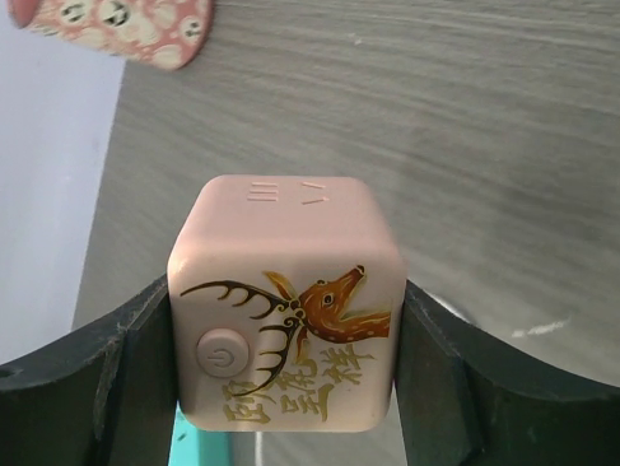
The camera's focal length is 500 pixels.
(1) Quick one: depth of the surface at (122, 355)?
[A] 0.084 m
[B] 0.040 m
[C] 0.058 m
[D] 0.028 m
Solution: [A]
(2) Quick one: depth of the surface at (502, 442)?
[A] 0.098 m
[B] 0.062 m
[C] 0.244 m
[D] 0.155 m
Solution: [B]
(3) Quick one: depth of the surface at (600, 164)?
[A] 0.125 m
[B] 0.193 m
[C] 0.081 m
[D] 0.052 m
Solution: [B]
